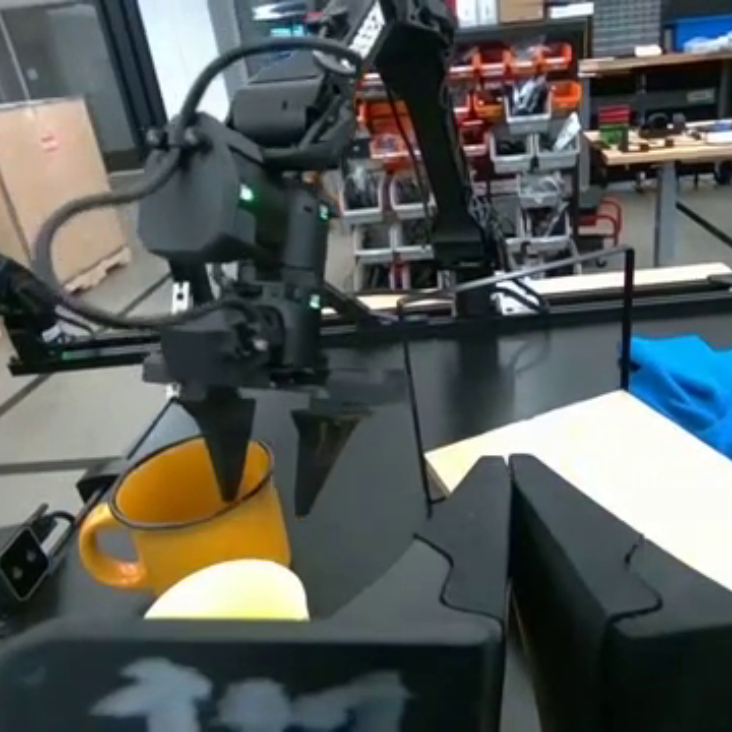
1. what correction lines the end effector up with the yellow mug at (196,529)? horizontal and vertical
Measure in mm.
171 left; 190 down
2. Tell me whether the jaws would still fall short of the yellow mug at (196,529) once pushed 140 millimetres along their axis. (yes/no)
yes
